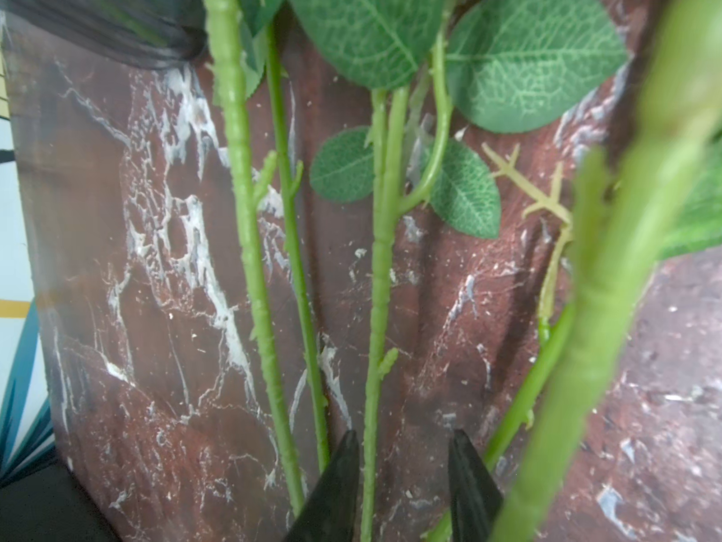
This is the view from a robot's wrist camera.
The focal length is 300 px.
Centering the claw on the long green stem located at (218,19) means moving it 0.04 meters to the left and 0.11 meters up.
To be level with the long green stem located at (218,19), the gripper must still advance 0.03 meters.
